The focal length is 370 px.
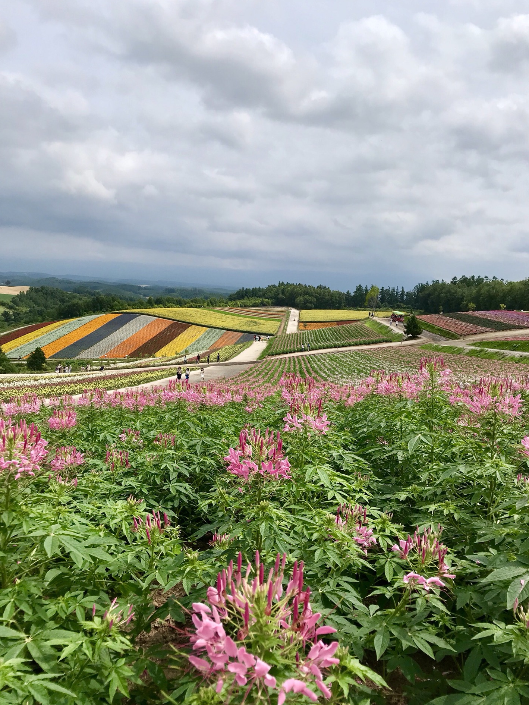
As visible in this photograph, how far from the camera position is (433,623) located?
11.7ft

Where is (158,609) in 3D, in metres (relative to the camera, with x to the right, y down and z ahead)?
(-0.90, 2.18, 3.12)

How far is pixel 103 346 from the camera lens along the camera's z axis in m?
71.7

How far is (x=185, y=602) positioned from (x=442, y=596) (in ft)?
8.35

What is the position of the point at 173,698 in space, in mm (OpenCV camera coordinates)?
(-553, 2108, 2237)

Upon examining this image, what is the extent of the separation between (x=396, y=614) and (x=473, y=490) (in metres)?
2.07

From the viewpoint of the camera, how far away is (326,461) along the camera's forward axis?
5.62 metres

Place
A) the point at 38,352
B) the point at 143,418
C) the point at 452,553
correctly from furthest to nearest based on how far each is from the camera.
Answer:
the point at 38,352
the point at 143,418
the point at 452,553

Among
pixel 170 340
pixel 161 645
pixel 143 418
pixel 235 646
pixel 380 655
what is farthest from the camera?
pixel 170 340

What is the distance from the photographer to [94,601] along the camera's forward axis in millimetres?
3071

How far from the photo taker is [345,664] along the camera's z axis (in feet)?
6.46

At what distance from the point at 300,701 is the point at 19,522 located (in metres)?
2.41

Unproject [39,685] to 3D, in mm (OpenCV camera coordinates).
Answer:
(-1384, 2048, 2264)

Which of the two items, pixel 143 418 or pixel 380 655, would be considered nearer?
pixel 380 655

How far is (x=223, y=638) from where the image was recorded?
153cm

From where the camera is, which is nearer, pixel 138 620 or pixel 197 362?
pixel 138 620

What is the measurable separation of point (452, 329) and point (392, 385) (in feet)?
208

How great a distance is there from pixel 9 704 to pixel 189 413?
622 cm

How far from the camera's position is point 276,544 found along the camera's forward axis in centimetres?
332

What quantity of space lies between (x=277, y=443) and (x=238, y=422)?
5.59 meters

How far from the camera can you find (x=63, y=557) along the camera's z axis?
3.39 meters

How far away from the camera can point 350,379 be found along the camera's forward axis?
2926cm

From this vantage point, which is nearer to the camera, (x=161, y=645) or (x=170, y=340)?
(x=161, y=645)
